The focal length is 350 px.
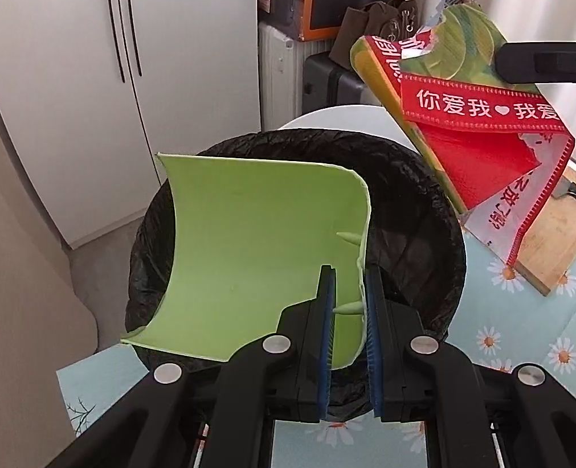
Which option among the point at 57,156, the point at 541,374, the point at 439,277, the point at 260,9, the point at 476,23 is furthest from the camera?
the point at 260,9

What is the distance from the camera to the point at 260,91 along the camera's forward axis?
54.35 inches

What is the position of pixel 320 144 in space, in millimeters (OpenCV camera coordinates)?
(30, -84, 320)

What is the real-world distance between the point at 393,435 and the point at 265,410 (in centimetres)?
30.8

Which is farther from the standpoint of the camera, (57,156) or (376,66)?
(57,156)

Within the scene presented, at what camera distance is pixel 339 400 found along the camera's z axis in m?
0.17

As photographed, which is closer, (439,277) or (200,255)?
(200,255)

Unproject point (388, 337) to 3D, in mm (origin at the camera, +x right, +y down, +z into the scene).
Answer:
(25, 27, 84)

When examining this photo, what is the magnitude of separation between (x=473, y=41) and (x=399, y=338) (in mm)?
126

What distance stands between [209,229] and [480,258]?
1.382 feet

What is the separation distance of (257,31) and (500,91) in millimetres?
1260

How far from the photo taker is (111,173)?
1.23m

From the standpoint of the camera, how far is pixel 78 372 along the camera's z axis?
34.1cm

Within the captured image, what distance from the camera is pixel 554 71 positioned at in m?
0.10

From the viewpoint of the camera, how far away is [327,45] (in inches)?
42.60

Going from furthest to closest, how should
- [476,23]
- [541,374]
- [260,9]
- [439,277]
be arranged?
1. [260,9]
2. [439,277]
3. [476,23]
4. [541,374]

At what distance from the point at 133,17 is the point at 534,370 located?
3.992 feet

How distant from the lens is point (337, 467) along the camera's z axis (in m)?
0.29

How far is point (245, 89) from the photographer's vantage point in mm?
1313

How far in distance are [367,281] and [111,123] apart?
1.25 meters

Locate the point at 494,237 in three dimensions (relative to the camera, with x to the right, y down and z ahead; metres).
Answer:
(0.087, 0.003, 0.131)

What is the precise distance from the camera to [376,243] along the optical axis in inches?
14.35
